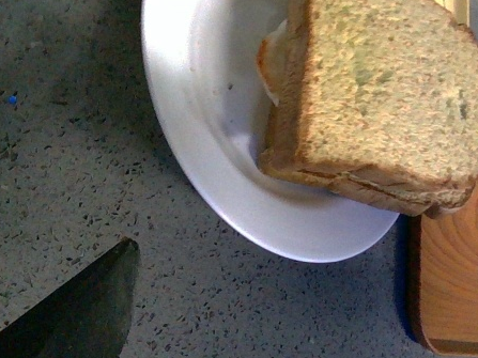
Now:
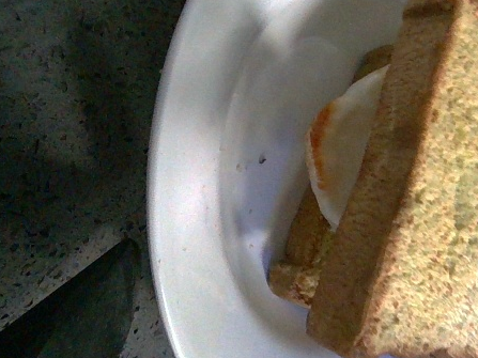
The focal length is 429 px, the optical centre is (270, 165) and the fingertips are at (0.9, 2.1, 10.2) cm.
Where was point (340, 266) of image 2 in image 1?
[282, 120]
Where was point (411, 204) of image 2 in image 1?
[313, 69]
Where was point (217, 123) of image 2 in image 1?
[186, 56]
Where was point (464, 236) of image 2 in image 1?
[367, 89]
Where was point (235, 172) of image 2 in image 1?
[212, 95]
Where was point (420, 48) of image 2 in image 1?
out of view
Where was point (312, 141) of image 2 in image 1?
[258, 63]
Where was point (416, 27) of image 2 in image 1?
out of view
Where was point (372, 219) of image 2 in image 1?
[293, 85]
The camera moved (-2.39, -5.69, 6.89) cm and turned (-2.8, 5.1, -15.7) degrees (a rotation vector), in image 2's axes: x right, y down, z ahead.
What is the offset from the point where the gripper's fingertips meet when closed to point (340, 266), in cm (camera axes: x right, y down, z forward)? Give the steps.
Same point in image 1: (282, 120)
Lens distortion: small
Without the rotation = (282, 120) rotated by (2.8, -5.1, 15.7) degrees = (259, 99)
Parallax in y = 99 − 266 = -167 px
Pixels from centre = 99 − 165 = -66 px
Depth = (focal length × move down − pixels from centre × move ahead) / parallax = (429 × (-5.69) − (-66) × 6.89) / (-167) = (-2441.01 − (-454.74)) / (-167) = -1986.27 / (-167) = 11.9 cm
Right of the camera = (x − centre x) × depth / focal length = (340 − 270) × 11.9 / 429 = 1.9 cm
Down from the camera = (y − centre y) × depth / focal length = (266 − 165) × 11.9 / 429 = 2.8 cm
From the fingertips = (right, down, depth) − fingertips = (1.9, 2.8, 11.9) − (0.9, 2.1, 10.2) = (1.0, 0.7, 1.7) cm
Would the fingertips close on that exact spot? maybe
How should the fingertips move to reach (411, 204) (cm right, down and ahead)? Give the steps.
Same point in image 1: (313, 69)
Lens distortion: small
Without the rotation = (313, 69) rotated by (2.8, -5.1, 15.7) degrees = (303, 58)
Parallax in y = 58 − 204 = -146 px
Pixels from centre = 58 − 165 = -107 px
Depth = (focal length × move down − pixels from centre × move ahead) / parallax = (429 × (-5.69) − (-107) × 6.89) / (-146) = (-2441.01 − (-737.23)) / (-146) = -1703.78 / (-146) = 11.7 cm
Right of the camera = (x − centre x) × depth / focal length = (411 − 270) × 11.7 / 429 = 3.8 cm
Down from the camera = (y − centre y) × depth / focal length = (204 − 165) × 11.7 / 429 = 1.1 cm
From the fingertips = (right, down, depth) − fingertips = (3.8, 1.1, 11.7) − (0.9, 2.1, 10.2) = (2.9, -1.0, 1.5) cm
Would the fingertips close on that exact spot? no
